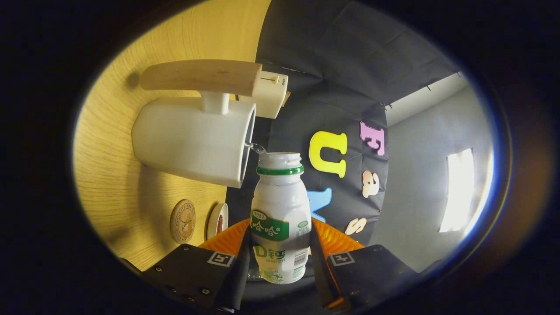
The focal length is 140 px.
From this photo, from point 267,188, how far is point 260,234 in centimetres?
4.8

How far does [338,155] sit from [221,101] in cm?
107.3

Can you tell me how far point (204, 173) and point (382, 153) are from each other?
63.49 inches

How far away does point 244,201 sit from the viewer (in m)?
0.816

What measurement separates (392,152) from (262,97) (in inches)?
125.84

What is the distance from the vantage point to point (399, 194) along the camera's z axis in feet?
6.624

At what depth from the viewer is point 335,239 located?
94 millimetres

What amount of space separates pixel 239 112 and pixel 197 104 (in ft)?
0.130

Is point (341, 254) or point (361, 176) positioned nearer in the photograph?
point (341, 254)

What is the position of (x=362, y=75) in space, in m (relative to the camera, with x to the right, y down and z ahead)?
(0.849, -1.071, 1.078)

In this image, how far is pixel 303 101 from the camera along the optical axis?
1057mm

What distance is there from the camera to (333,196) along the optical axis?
95.9 centimetres

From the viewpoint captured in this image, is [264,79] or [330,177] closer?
[264,79]

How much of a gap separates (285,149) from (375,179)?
89.9 cm

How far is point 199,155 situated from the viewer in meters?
0.095

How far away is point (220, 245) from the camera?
83 mm

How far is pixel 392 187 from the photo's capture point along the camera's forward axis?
222.6 cm

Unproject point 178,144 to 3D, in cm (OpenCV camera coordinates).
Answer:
(-8.3, -1.7, 9.0)

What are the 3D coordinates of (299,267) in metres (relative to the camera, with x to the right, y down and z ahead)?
(0.017, 0.131, 0.116)

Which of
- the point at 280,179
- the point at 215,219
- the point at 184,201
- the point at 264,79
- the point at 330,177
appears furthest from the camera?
the point at 330,177

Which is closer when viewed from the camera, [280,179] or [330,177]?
[280,179]

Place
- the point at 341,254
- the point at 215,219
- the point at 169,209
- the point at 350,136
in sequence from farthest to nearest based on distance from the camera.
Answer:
the point at 350,136, the point at 215,219, the point at 169,209, the point at 341,254

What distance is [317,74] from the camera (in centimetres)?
113.8
